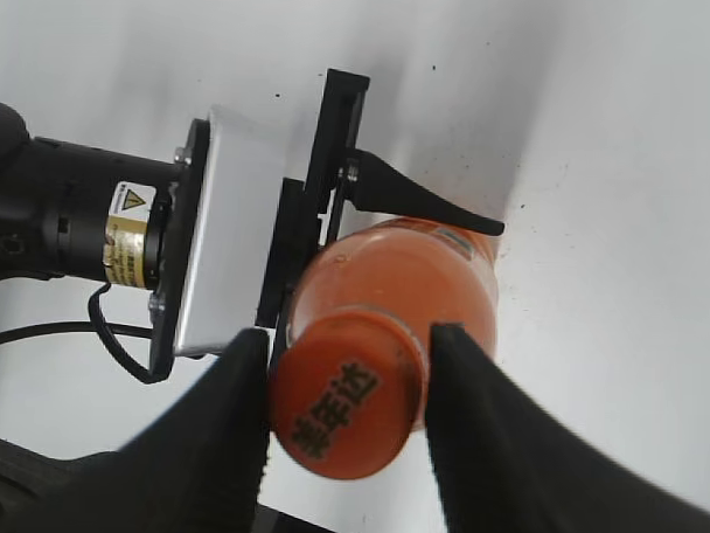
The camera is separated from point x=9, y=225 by 8.7in.
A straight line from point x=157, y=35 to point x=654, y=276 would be 13.0in long.
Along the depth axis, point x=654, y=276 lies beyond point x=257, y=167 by 5.8in.
